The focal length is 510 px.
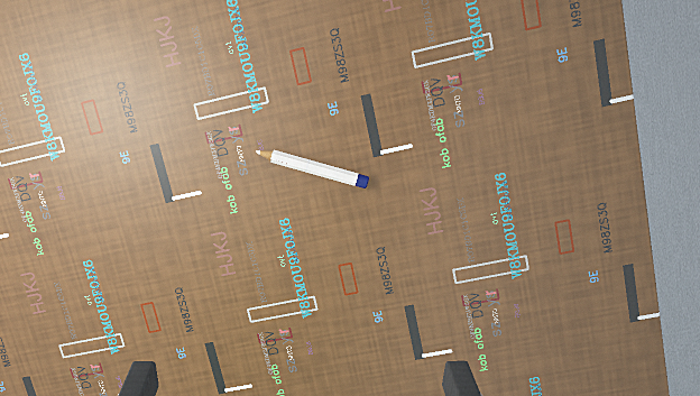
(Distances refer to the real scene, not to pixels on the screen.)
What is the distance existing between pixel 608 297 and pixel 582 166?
0.107 meters

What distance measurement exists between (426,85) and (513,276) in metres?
0.164

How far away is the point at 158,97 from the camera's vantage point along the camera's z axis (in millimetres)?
393

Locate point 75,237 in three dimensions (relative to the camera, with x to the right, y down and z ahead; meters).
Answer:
(-0.229, 0.033, 0.410)

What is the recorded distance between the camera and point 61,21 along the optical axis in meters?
0.385

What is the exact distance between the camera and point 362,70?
1.275 ft

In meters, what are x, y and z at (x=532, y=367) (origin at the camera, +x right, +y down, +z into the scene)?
(0.148, 0.139, 0.421)

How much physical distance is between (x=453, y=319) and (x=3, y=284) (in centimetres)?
38.2

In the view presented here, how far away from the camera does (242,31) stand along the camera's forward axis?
385mm

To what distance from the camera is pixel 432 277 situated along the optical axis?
41.1 centimetres

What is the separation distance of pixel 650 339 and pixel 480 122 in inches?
8.69

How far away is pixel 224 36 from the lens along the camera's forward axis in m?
0.386

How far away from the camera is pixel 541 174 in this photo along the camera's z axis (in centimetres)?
39.9

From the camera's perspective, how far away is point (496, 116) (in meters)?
0.393
